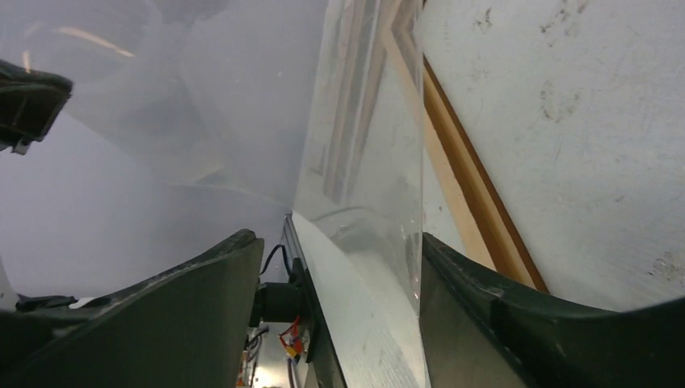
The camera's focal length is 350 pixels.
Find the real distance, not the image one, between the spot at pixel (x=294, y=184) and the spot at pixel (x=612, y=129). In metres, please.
0.709

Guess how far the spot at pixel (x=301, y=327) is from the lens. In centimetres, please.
54.5

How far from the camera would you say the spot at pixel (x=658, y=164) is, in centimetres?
12.4

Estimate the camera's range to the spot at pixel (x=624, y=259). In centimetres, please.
13.1

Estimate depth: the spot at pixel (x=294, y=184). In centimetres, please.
81.6

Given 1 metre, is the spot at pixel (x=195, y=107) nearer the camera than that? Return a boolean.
True

